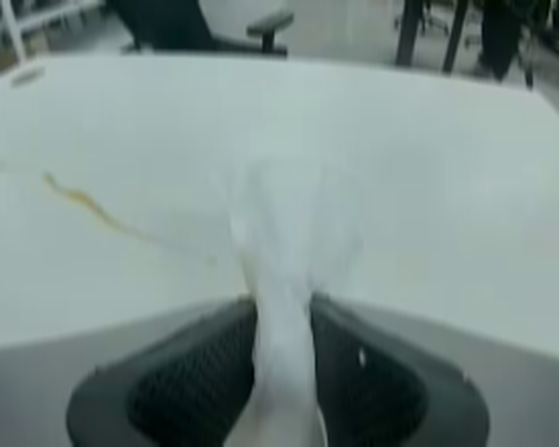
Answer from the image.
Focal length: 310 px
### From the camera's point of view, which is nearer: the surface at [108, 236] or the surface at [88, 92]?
surface at [108, 236]

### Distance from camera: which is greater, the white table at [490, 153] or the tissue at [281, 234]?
white table

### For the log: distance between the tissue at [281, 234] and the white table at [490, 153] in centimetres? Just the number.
18.7

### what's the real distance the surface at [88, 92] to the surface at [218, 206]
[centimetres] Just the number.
25.3

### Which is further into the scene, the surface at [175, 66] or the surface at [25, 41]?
surface at [25, 41]

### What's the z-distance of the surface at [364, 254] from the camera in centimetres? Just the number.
15.6

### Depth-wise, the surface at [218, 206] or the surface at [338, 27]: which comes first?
surface at [218, 206]

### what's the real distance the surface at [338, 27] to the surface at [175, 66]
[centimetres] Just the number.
337.7

